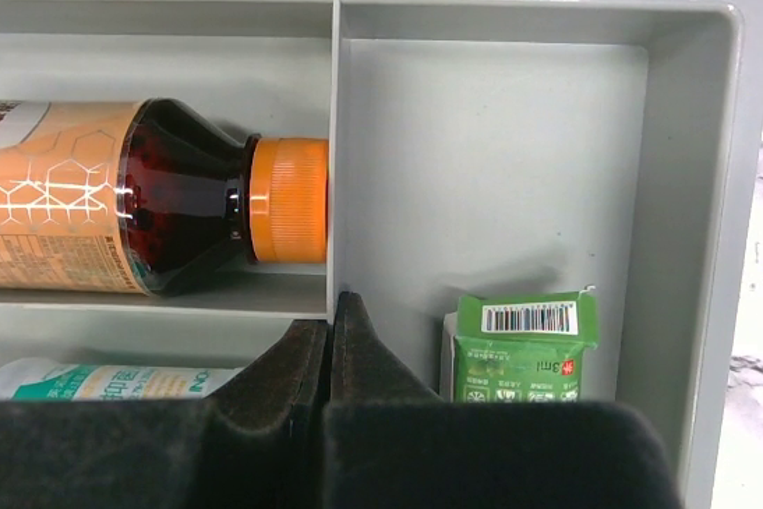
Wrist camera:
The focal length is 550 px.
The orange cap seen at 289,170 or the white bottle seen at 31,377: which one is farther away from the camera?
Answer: white bottle
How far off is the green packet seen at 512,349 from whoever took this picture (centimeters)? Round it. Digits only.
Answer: 13
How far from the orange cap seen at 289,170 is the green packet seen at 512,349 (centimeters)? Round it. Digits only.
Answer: 7
